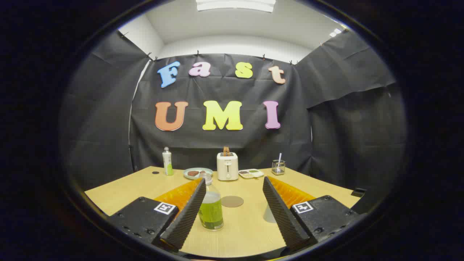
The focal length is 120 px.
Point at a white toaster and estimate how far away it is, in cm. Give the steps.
Pixel: (227, 166)
Opposite edges: (217, 166), (238, 165)
Size in the image = sqrt((238 - 217)^2 + (166 - 165)^2) = 21 px
Real size ≈ 11.6 cm
Depth = focal length * real size / size in the image = 120 * 11.6 / 21 = 66.3 cm
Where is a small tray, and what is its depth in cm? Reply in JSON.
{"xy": [251, 173], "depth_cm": 69.5}
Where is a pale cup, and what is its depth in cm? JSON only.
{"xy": [269, 214], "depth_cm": 23.4}
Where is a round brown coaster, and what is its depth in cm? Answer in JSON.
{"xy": [232, 201], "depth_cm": 37.2}
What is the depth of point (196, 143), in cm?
87.8
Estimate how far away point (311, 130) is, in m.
1.023
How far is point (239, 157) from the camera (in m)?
0.924
